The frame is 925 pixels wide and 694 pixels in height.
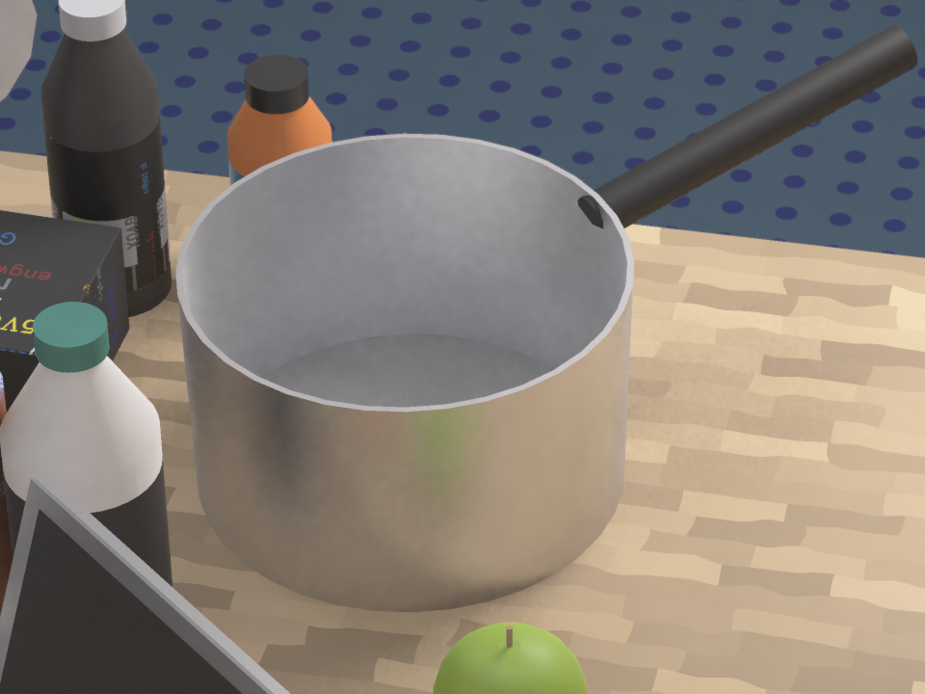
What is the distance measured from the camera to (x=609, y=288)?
6.086 feet

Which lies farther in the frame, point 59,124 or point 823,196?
point 823,196

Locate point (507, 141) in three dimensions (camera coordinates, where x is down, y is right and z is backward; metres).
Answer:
(-0.155, 0.034, -3.133)

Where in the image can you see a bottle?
[108, 143]

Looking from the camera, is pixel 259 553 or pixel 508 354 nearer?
pixel 259 553

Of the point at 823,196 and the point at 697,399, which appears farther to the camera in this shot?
the point at 823,196

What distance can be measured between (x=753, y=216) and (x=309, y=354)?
3.789ft

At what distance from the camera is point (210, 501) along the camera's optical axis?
1.837 m

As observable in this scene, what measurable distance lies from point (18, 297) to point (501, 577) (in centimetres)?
26.3

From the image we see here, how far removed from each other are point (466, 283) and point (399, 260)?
0.033m

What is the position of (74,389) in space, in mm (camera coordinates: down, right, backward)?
(17, -157, -1676)

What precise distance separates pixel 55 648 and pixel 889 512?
1.497ft

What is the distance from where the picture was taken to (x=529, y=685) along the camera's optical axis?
5.533 ft

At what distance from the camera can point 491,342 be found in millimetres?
1943

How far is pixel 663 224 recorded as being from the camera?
119.98 inches

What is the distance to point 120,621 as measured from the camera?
1.518m

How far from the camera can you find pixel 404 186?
1.899 meters

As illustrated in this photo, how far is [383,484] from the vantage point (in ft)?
5.760
